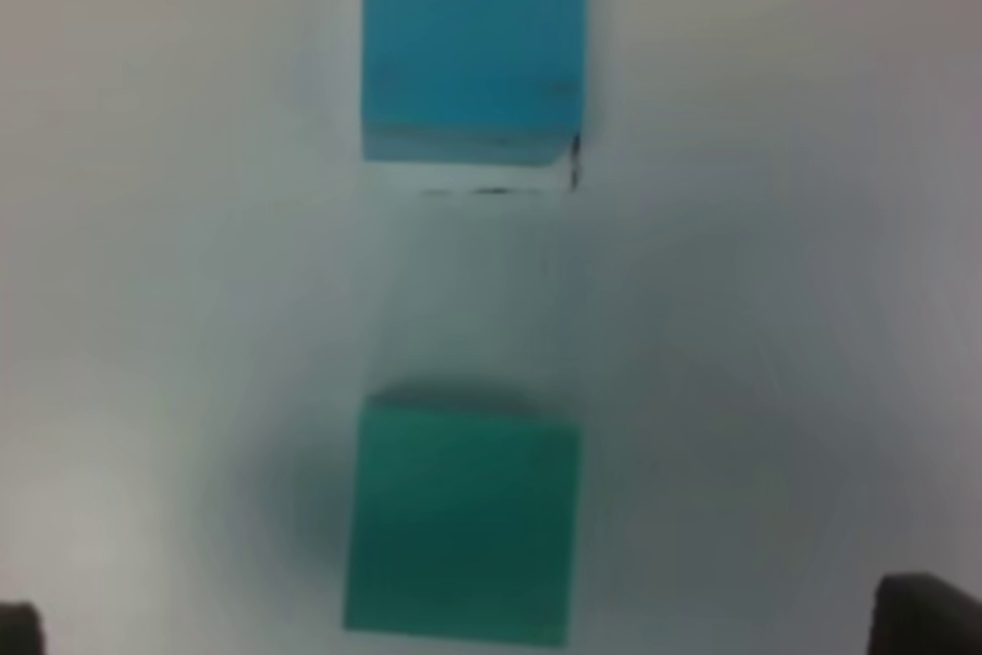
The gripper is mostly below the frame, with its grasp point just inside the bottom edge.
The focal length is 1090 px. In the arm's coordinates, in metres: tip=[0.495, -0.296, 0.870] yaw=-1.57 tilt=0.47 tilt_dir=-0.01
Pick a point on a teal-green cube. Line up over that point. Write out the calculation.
Teal-green cube: at (462, 524)
Spot straight below the gripper: (408, 564)
Error right in the image ~ 0.009 m
Error up in the image ~ 0.007 m
Image right, in the arm's axes = (cos(yaw), sin(yaw)) = (cos(-1.57), sin(-1.57)) = (0.001, -1.000)
Image up, in the arm's axes = (-sin(yaw), cos(yaw)) = (1.000, 0.001)
Move = error right * image right + error up * image up = 0.009 * (0.001, -1.000) + 0.007 * (1.000, 0.001) = (0.007, -0.009) m
New position = tip + move = (0.495, -0.296) + (0.007, -0.009) = (0.502, -0.305) m
Distance to move = sqrt(0.007**2 + (-0.009)**2) = 0.011 m
Lined up to begin with (within 0.02 m)? 0.011 < 0.02, so yes
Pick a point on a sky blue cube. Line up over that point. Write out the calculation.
Sky blue cube: at (474, 43)
Spot straight below the gripper: (408, 564)
Error right in the image ~ 0.011 m
Error up in the image ~ 0.093 m
Image right, in the arm's axes = (cos(yaw), sin(yaw)) = (cos(-1.57), sin(-1.57)) = (0.001, -1.000)
Image up, in the arm's axes = (-sin(yaw), cos(yaw)) = (1.000, 0.001)
Move = error right * image right + error up * image up = 0.011 * (0.001, -1.000) + 0.093 * (1.000, 0.001) = (0.093, -0.011) m
New position = tip + move = (0.495, -0.296) + (0.093, -0.011) = (0.588, -0.307) m
Distance to move = sqrt(0.093**2 + (-0.011)**2) = 0.094 m
Lined up to begin with (within 0.02 m)? 0.094 >= 0.02, so no
